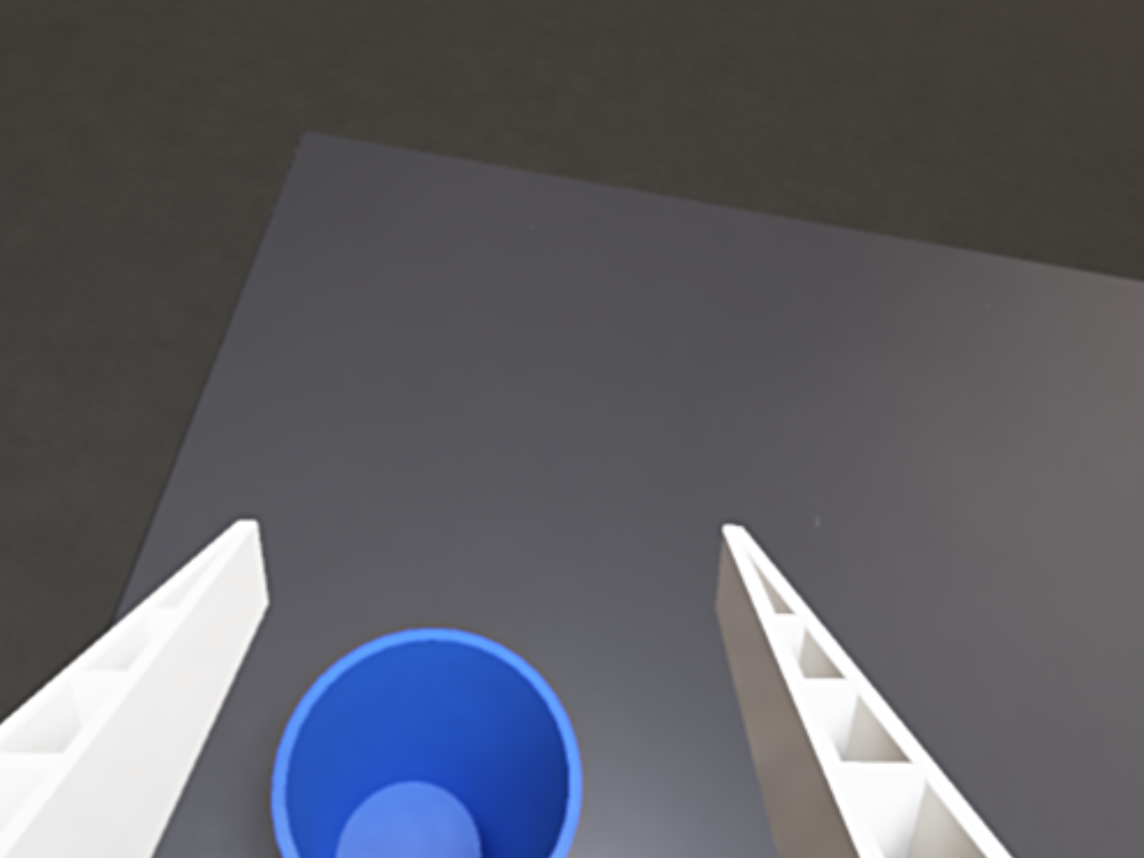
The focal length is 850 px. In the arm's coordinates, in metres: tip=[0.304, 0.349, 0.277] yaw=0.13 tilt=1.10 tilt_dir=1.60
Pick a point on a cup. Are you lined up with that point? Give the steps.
Cup: pixel (425, 792)
Going straight down, the gripper lands at: (412, 848)
Gap right in the picture ≈ 0.002 m
Gap up in the picture ≈ 0.019 m
Picture right, in the arm's axes = (cos(yaw), sin(yaw)) = (cos(0.13), sin(0.13)) = (0.992, 0.130)
Picture up, in the arm's axes = (-sin(yaw), cos(yaw)) = (-0.130, 0.992)
Move = gap right × picture right + gap up × picture up = 0.002 × (0.992, 0.130) + 0.019 × (-0.130, 0.992) = (0.000, 0.019) m
New position = tip + move = (0.304, 0.349) + (0.000, 0.019) = (0.304, 0.368) m
Distance to move = √(0.000² + 0.019²) = 0.019 m
Lined up (within 0.02 m)? 0.019 < 0.02, so yes
